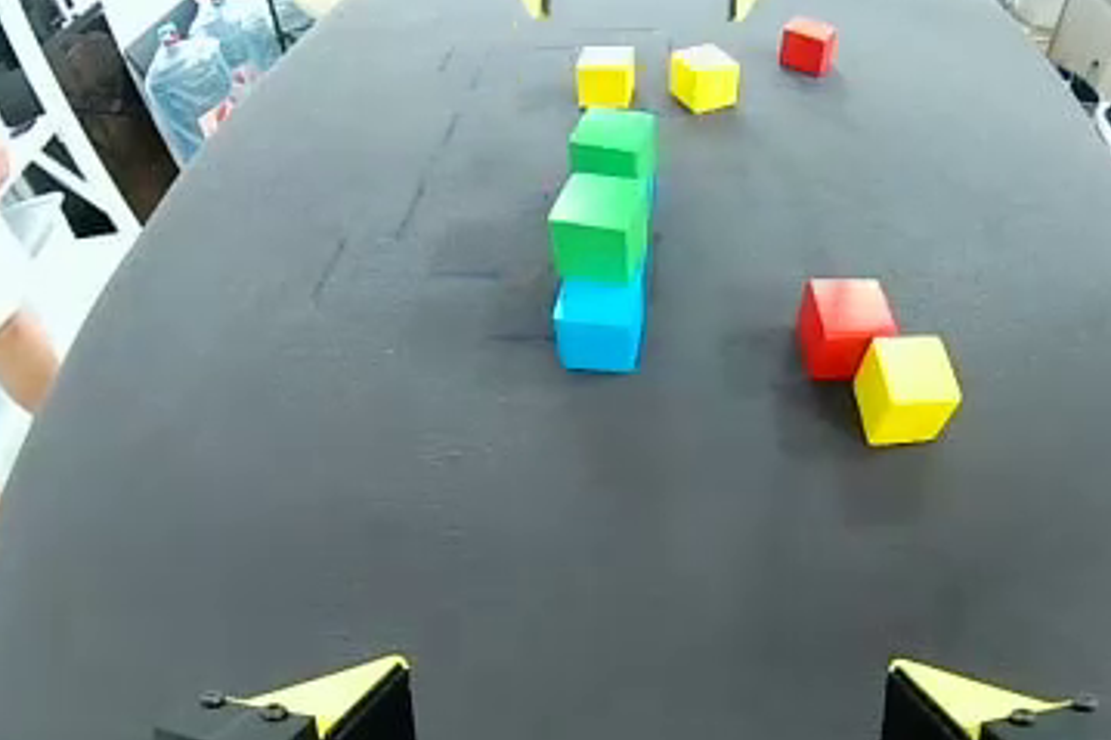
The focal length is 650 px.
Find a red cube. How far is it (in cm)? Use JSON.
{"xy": [846, 311], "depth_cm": 24.1}
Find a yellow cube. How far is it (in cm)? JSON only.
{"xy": [908, 388], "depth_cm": 22.2}
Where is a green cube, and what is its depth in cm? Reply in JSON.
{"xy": [598, 224], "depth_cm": 22.4}
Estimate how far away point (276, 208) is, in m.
0.328
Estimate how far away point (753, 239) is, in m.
0.302
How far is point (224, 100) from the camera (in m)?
1.543
